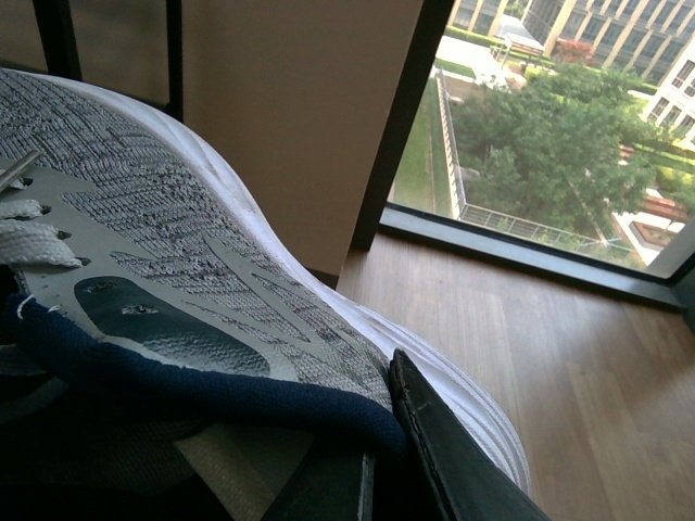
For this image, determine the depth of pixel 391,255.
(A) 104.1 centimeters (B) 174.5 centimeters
(A)
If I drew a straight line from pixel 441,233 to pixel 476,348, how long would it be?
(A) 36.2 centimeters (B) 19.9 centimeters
(A)
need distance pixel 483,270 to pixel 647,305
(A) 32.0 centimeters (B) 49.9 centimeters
(B)
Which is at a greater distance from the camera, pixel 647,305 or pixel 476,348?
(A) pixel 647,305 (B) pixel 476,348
(A)
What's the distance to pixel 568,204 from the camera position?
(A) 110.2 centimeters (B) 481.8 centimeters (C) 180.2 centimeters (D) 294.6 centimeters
(A)
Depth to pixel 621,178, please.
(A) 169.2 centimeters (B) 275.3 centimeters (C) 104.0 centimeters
(C)
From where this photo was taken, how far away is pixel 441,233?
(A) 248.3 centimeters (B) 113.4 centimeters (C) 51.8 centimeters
(B)
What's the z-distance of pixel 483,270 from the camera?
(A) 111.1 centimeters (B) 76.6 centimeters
(A)
